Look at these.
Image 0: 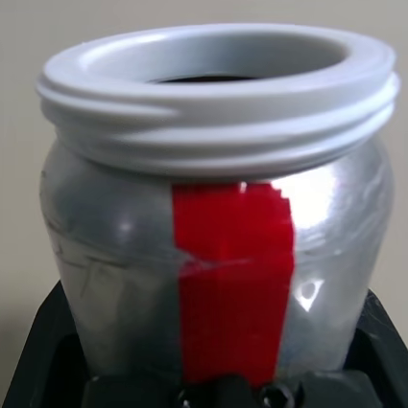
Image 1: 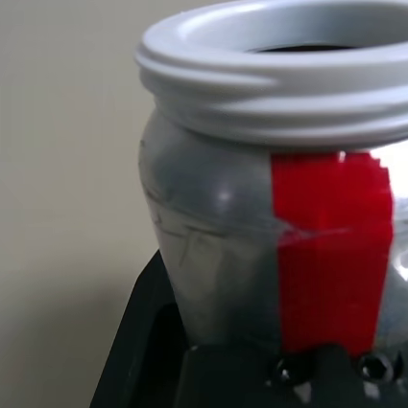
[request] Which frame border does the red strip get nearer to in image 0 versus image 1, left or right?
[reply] left
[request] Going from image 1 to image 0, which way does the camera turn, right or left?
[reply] right
